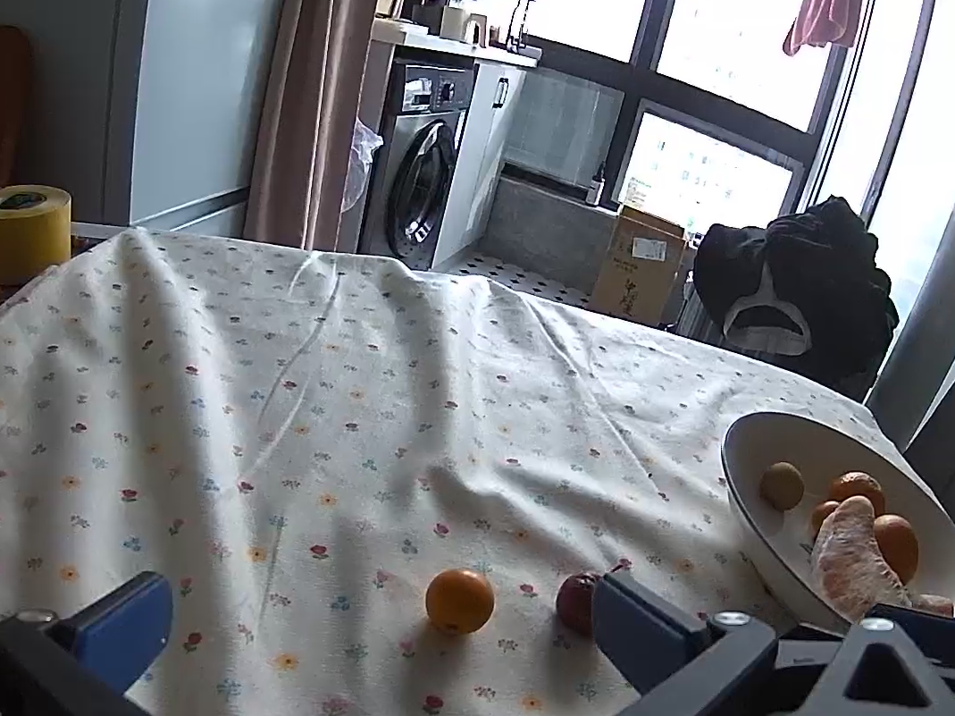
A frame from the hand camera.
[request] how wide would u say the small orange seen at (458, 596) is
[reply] 2.4 cm.
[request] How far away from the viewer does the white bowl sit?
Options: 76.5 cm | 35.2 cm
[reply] 35.2 cm
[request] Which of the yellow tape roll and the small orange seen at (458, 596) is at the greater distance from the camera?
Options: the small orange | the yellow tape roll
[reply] the yellow tape roll
